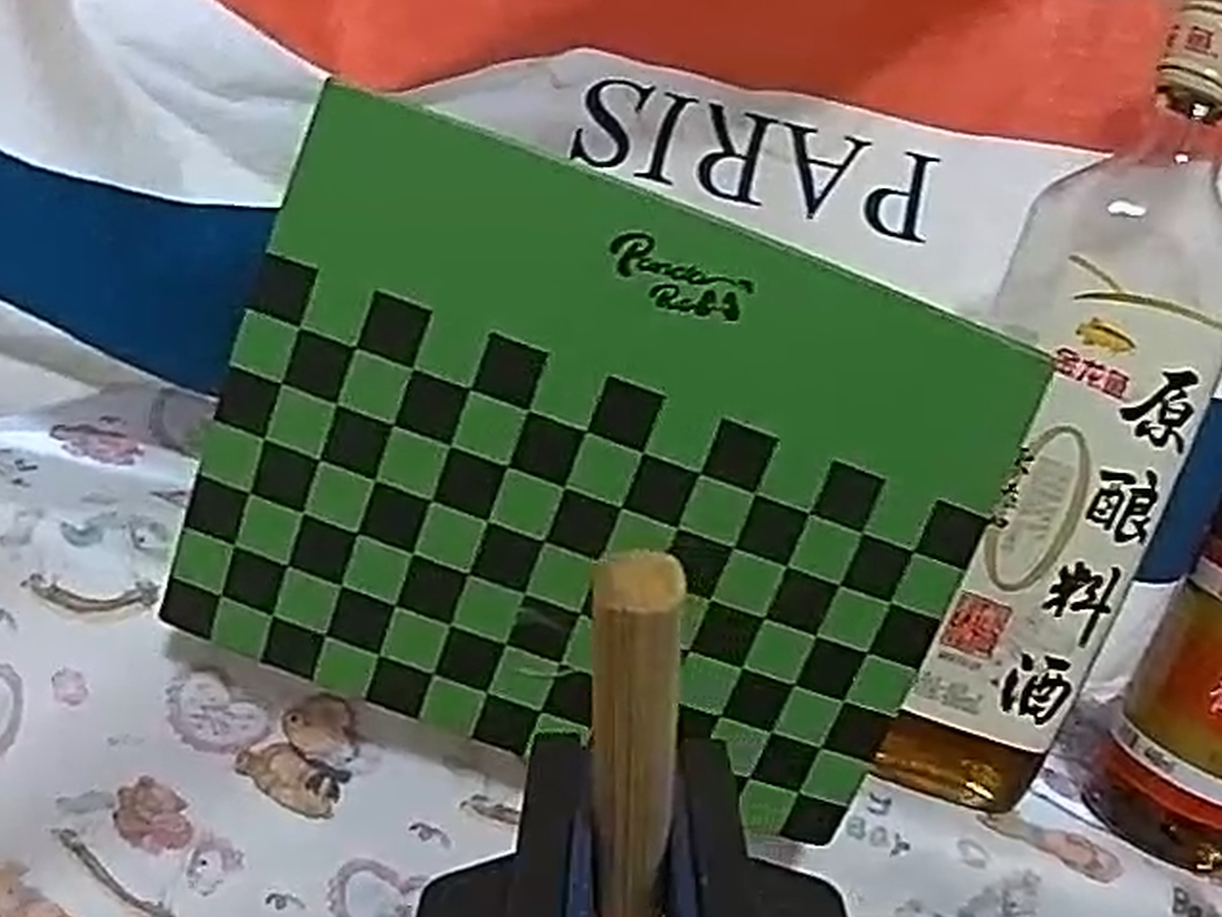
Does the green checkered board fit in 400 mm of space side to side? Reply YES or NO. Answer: YES
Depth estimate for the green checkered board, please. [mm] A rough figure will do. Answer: About 253 mm
